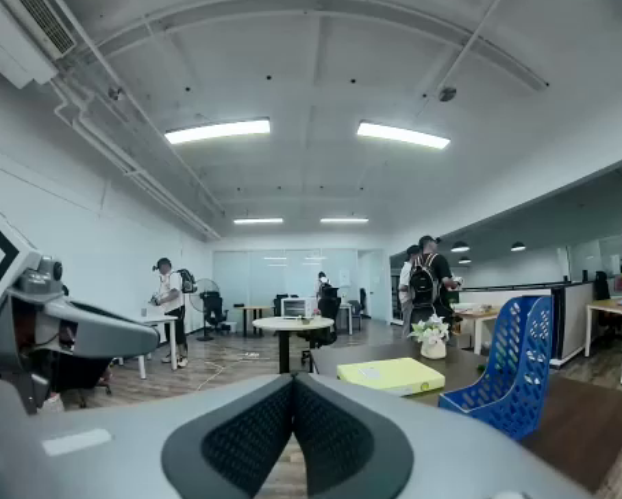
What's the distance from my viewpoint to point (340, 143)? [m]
Estimated at 3.57 m.
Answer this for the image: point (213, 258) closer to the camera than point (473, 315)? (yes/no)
No
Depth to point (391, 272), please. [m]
Around 5.97 m.
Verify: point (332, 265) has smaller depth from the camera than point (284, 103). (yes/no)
No
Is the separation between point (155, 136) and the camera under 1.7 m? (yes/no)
No
